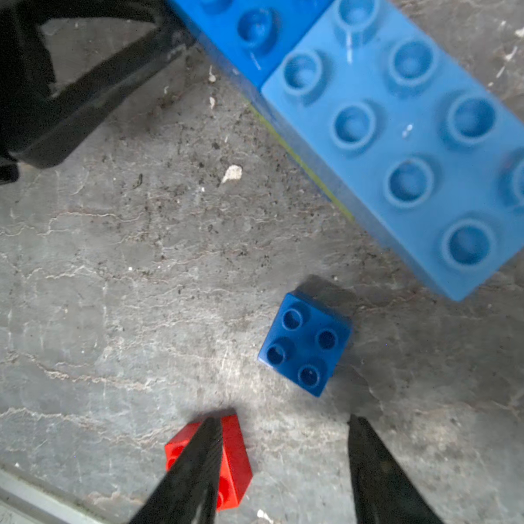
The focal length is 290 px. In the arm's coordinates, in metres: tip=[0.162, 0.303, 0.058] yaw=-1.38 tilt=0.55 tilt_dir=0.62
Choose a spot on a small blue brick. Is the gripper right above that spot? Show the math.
Small blue brick: pixel (308, 337)
Spot straight below the gripper: (307, 395)
Gap right in the picture ~ -0.001 m
Gap up in the picture ~ 0.022 m
Picture right, in the arm's axes = (cos(yaw), sin(yaw)) = (cos(-1.38), sin(-1.38)) = (0.190, -0.982)
Picture up, in the arm's axes = (-sin(yaw), cos(yaw)) = (0.982, 0.190)
Move = gap right * picture right + gap up * picture up = -0.001 * (0.190, -0.982) + 0.022 * (0.982, 0.190) = (0.021, 0.005) m
New position = tip + move = (0.162, 0.303) + (0.021, 0.005) = (0.183, 0.308) m
Length of the move = sqrt(0.021**2 + 0.005**2) = 0.022 m
Lined up (within 0.02 m)? 0.022 >= 0.02, so no
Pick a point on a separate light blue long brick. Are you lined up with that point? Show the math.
Separate light blue long brick: pixel (442, 173)
Spot straight below the gripper: (307, 395)
Gap right in the picture ~ 0.038 m
Gap up in the picture ~ 0.067 m
Picture right, in the arm's axes = (cos(yaw), sin(yaw)) = (cos(-1.38), sin(-1.38)) = (0.190, -0.982)
Picture up, in the arm's axes = (-sin(yaw), cos(yaw)) = (0.982, 0.190)
Move = gap right * picture right + gap up * picture up = 0.038 * (0.190, -0.982) + 0.067 * (0.982, 0.190) = (0.073, -0.025) m
New position = tip + move = (0.162, 0.303) + (0.073, -0.025) = (0.235, 0.278) m
Length of the move = sqrt(0.073**2 + (-0.025)**2) = 0.077 m
Lined up (within 0.02 m)? 0.077 >= 0.02, so no
